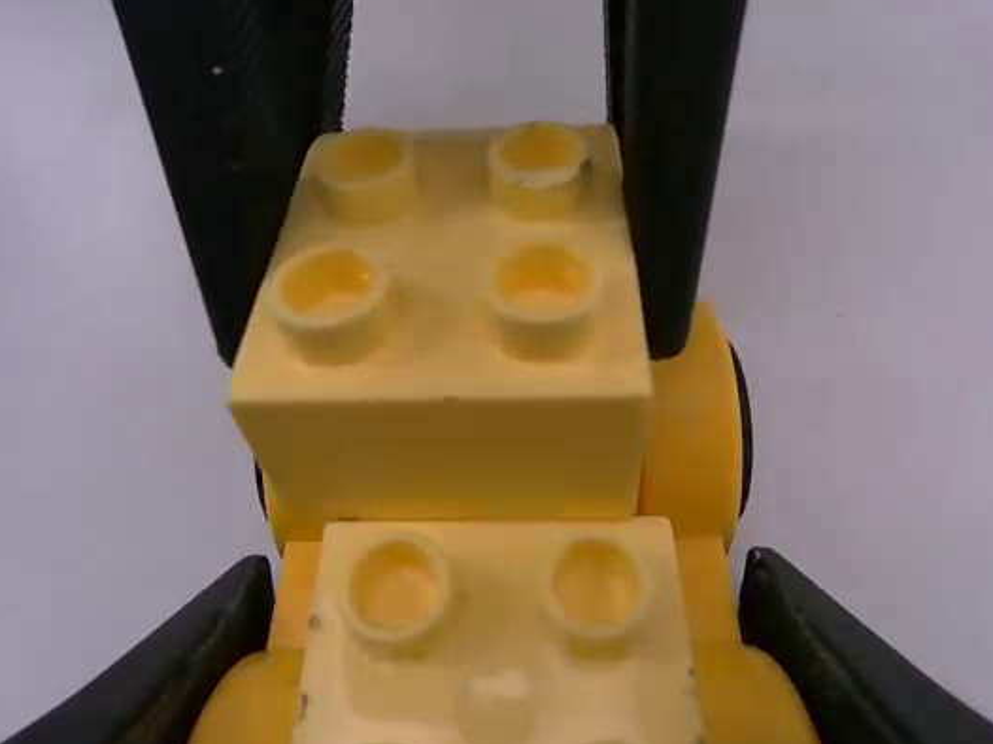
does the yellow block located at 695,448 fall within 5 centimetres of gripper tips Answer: Yes
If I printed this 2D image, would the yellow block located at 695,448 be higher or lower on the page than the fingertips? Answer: Higher
